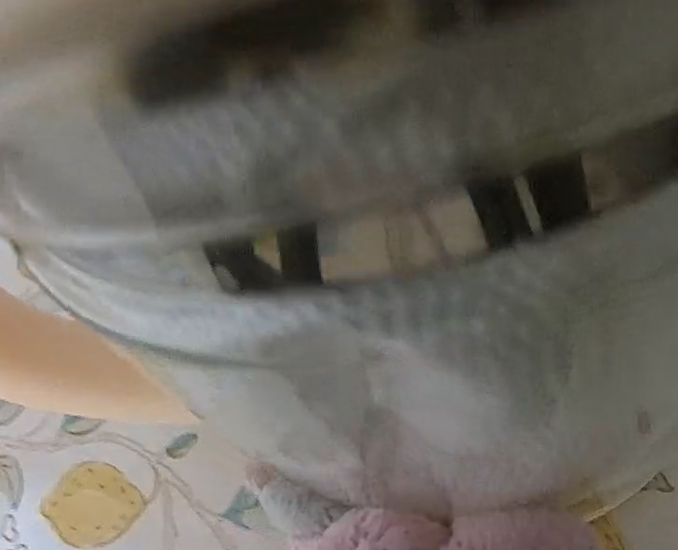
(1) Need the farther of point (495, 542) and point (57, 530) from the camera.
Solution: Point (57, 530).
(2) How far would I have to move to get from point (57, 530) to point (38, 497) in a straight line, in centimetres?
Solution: 1.7 centimetres.
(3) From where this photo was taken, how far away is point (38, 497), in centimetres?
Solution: 22.8 centimetres.
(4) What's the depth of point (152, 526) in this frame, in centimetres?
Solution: 20.8 centimetres.
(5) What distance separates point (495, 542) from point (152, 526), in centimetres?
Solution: 13.6 centimetres.
